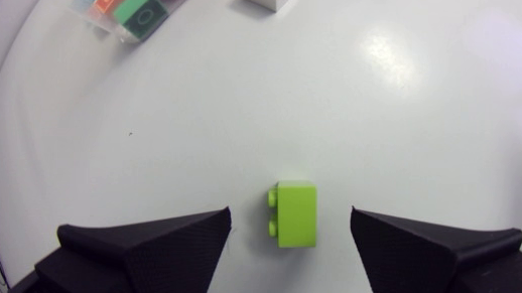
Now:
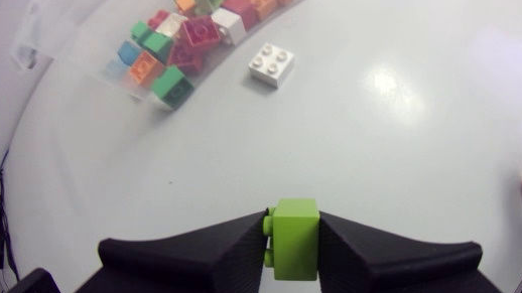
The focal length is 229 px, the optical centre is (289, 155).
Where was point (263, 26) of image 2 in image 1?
out of view
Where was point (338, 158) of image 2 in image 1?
[352, 105]
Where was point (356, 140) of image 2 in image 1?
[376, 85]
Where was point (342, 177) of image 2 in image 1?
[357, 131]
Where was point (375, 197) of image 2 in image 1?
[397, 162]
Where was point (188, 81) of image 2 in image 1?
[161, 3]
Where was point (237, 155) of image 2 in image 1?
[216, 94]
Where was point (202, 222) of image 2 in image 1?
[166, 184]
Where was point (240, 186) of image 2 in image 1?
[217, 136]
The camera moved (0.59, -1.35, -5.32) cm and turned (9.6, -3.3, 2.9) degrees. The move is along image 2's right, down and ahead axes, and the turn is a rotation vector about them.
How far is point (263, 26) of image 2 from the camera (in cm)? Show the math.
Match in image 1: out of view, so can't triangulate
Depth by eye: about 22.7 cm
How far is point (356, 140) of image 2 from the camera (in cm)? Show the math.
Match in image 1: (376, 85)
Lens distortion: too large to triangulate
Depth by eye: about 19.8 cm
